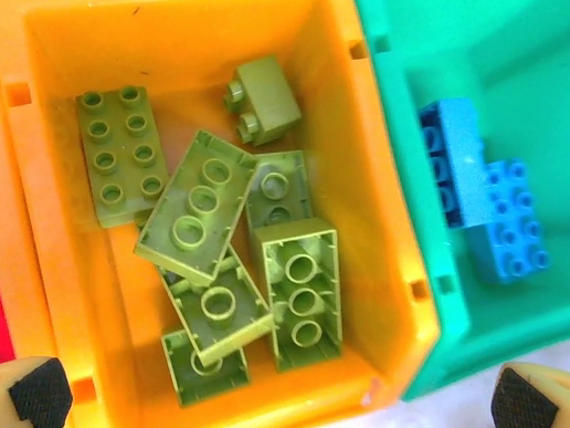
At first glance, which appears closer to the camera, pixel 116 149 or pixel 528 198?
pixel 116 149

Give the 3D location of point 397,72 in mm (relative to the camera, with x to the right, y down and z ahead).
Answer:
(40, -51, 158)

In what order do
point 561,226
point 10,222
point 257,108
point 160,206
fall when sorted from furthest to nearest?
point 561,226 > point 257,108 > point 160,206 > point 10,222

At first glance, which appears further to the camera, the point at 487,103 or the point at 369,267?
the point at 487,103

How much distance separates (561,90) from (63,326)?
23.5cm

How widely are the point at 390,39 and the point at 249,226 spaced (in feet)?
0.318

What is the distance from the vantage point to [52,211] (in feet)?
0.411

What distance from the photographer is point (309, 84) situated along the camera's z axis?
18.9 cm

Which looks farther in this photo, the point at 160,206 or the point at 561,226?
the point at 561,226

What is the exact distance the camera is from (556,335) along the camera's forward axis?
0.715 ft

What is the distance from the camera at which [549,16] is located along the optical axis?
20.8 centimetres

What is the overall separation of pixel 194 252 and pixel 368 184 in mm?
70

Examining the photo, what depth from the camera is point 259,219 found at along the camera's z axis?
20.6 centimetres

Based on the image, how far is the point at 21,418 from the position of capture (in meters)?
0.077

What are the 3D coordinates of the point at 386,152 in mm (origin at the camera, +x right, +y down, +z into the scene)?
(36, -22, 156)

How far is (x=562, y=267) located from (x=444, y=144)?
9.3cm

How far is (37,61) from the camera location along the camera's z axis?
0.133 metres

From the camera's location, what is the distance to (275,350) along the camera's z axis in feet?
0.617

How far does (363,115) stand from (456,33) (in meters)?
0.113

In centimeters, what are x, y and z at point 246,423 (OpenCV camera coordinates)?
(-1.5, 8.1, 16.7)

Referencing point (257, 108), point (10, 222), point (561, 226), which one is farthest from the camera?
point (561, 226)

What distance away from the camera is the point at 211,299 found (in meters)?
0.171

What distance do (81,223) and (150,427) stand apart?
8.4 centimetres
